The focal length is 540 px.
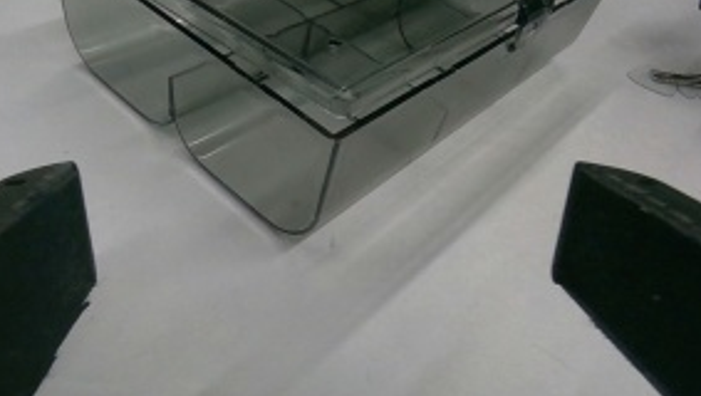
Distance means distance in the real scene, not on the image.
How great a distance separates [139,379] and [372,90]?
3.43 inches

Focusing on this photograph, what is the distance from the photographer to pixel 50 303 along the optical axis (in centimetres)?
7.5

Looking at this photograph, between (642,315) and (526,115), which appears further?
(526,115)

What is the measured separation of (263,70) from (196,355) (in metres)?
0.070

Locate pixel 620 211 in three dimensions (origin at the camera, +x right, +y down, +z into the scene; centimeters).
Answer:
(4.0, 0.2, 8.4)

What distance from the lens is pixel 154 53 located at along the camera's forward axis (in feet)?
0.496

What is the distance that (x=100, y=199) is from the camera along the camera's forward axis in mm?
149

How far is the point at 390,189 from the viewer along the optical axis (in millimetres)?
182

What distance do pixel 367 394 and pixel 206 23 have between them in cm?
10.1

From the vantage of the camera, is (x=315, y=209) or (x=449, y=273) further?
(x=449, y=273)

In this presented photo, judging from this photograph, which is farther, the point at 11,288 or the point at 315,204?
the point at 315,204

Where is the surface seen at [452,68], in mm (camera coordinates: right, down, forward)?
(27, -36, 153)

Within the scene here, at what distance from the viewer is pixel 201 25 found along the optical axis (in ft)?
0.448

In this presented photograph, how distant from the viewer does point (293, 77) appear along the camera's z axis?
12.4 centimetres

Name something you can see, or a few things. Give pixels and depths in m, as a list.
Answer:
- clip [697,80]: 0.281 m

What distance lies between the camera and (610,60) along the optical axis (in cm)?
28.4

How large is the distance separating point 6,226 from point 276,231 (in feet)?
0.310

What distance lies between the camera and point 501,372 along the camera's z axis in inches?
5.68
